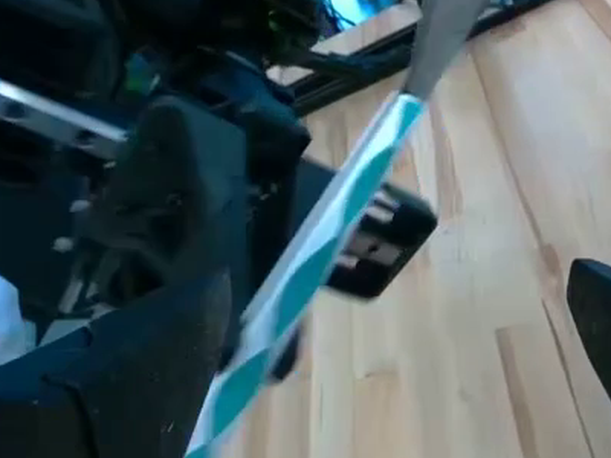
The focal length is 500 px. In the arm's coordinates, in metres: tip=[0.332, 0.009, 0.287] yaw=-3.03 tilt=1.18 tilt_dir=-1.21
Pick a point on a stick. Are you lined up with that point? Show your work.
Stick: at (336, 222)
Going straight down, the gripper lands: below the picture
Error right in the picture ≈ -0.010 m
Error up in the picture ≈ 0.010 m
Picture right, in the arm's axes = (cos(yaw), sin(yaw)) = (cos(-3.03), sin(-3.03)) = (-0.994, -0.111)
Picture up, in the arm's axes = (-sin(yaw), cos(yaw)) = (0.111, -0.994)
Move = error right × picture right + error up × picture up = -0.010 × (-0.994, -0.111) + 0.010 × (0.111, -0.994) = (0.011, -0.009) m
Target = tip + move = (0.332, 0.009) + (0.011, -0.009) = (0.343, 0.000) m
Distance to move = √(0.011² + (-0.009)²) = 0.014 m
Lined up (within 0.02 m)? 0.014 < 0.02, so yes
